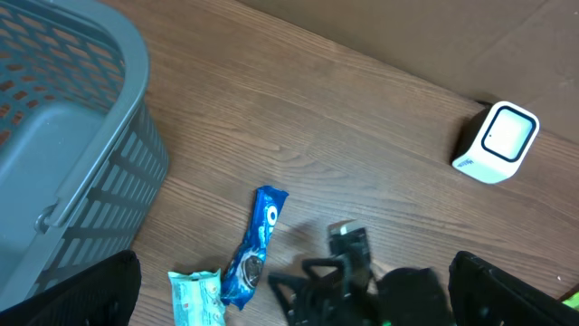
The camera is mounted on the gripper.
1. After a horizontal flip of this frame, like a selfie preview, where would the grey plastic basket at pixel [85, 159] appear: right or left?
right
2. Does the right side of the frame lie nearer to the grey plastic basket at pixel [85, 159] than the left side does?
no
